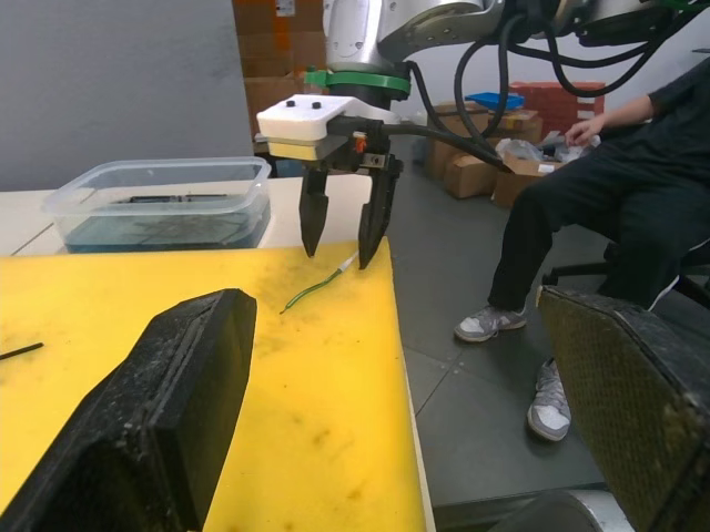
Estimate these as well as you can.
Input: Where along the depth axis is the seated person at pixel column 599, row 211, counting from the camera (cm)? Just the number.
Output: 120.2
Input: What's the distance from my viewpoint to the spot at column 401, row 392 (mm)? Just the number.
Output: 248
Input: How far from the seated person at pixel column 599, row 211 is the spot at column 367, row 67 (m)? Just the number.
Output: 1.118
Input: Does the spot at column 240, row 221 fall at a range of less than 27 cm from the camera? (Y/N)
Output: N.
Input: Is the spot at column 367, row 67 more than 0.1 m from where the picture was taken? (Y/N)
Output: Y.
